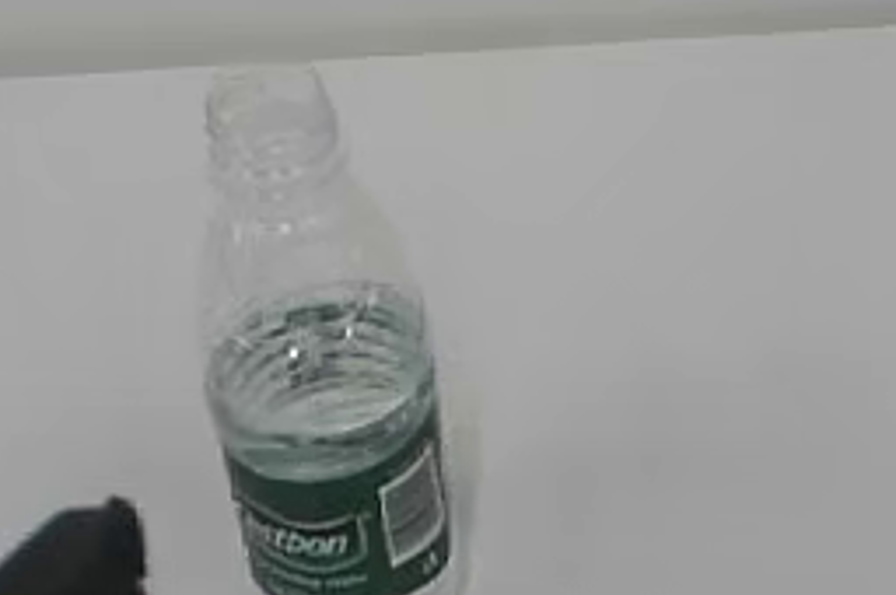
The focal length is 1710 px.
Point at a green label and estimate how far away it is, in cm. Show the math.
Location: (351, 540)
Edge pixels: (246, 545), (445, 506)
Apparent span = sqrt((445 - 246)**2 + (545 - 506)**2) = 203 px
Real span ~ 5.3 cm
Depth = focal length * real span / apparent span = 1710 * 5.3 / 203 = 44.6 cm
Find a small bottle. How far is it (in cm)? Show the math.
Location: (313, 313)
Edge pixels: (208, 378), (427, 349)
Apparent span = sqrt((427 - 208)**2 + (378 - 349)**2) = 221 px
Real span ~ 5.5 cm
Depth = focal length * real span / apparent span = 1710 * 5.5 / 221 = 42.6 cm
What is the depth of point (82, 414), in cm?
56.7
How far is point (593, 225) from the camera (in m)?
0.625
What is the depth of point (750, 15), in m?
0.727
